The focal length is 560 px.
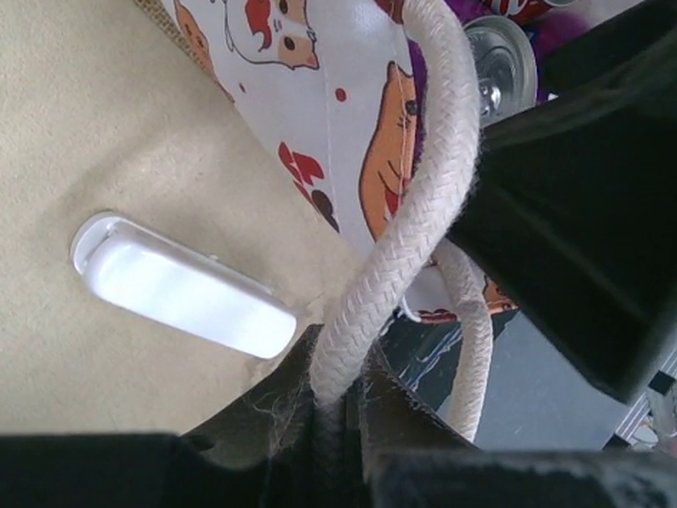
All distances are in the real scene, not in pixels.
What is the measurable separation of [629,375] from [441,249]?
0.301 feet

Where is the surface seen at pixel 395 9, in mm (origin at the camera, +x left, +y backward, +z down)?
(-12, -111, -50)

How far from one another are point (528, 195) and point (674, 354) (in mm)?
821

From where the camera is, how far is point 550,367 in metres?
0.548

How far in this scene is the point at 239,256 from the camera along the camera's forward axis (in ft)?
0.960

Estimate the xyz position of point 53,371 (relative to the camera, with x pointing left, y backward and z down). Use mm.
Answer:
(128, -258, 53)

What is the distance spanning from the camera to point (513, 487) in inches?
1.20

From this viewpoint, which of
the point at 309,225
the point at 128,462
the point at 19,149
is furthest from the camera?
the point at 309,225

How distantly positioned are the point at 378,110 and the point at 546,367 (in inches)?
18.78

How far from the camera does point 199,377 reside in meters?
0.307

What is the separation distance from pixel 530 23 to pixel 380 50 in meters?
0.113

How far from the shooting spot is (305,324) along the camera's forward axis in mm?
338

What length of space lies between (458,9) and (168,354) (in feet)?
0.699

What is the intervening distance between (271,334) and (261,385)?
0.173 metres

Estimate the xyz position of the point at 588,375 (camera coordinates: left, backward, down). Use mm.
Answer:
(-53, -114, 26)

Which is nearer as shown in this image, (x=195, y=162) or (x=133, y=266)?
(x=133, y=266)

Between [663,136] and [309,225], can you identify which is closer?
[663,136]

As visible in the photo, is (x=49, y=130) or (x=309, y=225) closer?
(x=49, y=130)

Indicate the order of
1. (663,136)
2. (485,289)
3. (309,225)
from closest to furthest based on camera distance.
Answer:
(663,136)
(485,289)
(309,225)

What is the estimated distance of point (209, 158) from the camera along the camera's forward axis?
0.858 feet

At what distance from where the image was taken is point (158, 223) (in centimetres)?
26.0

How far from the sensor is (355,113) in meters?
0.138

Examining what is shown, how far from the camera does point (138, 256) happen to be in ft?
0.724
